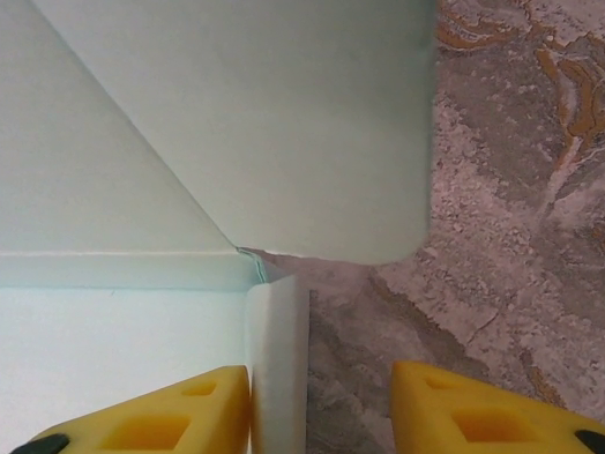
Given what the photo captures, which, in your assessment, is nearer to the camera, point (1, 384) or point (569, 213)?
point (569, 213)

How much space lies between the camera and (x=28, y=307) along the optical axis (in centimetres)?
14.7

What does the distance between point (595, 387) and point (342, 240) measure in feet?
0.232

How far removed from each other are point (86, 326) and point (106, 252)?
0.076 feet

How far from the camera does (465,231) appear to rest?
0.117 metres

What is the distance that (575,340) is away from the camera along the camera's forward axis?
106 mm

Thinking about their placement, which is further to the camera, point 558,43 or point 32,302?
point 32,302

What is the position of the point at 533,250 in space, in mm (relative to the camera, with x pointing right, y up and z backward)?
(59, -6, -112)

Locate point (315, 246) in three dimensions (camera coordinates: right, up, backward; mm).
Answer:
(4, -6, -129)

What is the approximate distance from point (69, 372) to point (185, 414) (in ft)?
0.281

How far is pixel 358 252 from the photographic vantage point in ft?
0.411

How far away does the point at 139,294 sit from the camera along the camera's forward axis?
0.139 m

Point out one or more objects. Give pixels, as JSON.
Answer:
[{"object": "side wall", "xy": [281, 377]}]

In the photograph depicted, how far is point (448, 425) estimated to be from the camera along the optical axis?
65 mm

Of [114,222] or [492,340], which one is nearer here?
[492,340]

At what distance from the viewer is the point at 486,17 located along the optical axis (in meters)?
0.127

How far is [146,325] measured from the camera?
0.136 m

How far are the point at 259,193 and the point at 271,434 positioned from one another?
68mm
